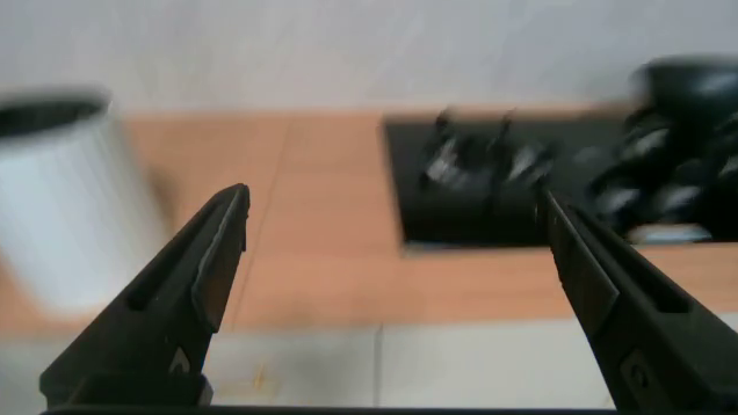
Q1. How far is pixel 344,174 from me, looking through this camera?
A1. Approximately 63.0cm.

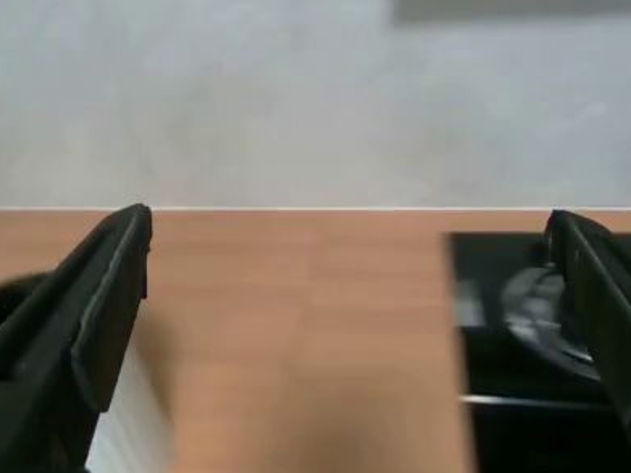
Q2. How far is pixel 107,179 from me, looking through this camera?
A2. Approximately 94.9cm.

